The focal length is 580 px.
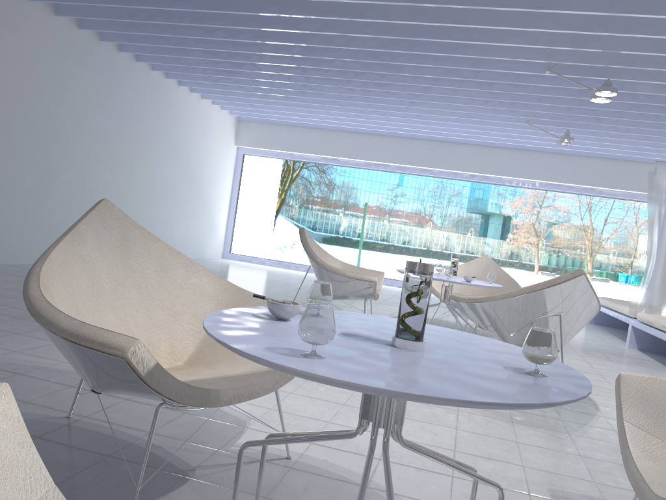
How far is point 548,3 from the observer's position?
391cm

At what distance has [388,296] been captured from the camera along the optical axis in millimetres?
7806

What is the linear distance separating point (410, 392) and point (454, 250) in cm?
1032

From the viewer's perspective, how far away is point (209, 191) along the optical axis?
941cm

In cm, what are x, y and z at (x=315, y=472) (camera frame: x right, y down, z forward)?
(-5, 70, 181)

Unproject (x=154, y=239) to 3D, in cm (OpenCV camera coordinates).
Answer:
(-63, -4, 202)

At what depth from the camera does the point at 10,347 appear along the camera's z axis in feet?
8.92

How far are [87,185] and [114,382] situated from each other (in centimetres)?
566

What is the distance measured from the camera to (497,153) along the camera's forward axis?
9.07 m

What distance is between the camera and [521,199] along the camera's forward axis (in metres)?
10.7

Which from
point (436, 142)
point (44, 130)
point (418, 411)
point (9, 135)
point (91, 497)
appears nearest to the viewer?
point (91, 497)

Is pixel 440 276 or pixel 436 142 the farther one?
pixel 436 142

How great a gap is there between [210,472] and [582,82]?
5187mm

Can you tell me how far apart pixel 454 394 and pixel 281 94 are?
7199 mm

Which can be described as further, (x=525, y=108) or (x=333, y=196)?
(x=333, y=196)

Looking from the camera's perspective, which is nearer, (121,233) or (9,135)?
(121,233)

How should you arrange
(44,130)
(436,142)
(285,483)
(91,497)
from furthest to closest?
(436,142), (44,130), (285,483), (91,497)

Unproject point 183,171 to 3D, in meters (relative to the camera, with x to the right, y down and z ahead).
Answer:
(-2.20, -1.16, 8.52)

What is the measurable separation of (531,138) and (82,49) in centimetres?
592

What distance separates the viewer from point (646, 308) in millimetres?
5984

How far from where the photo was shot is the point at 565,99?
619 centimetres

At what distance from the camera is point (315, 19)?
16.5 ft

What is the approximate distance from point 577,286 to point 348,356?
8.75 ft
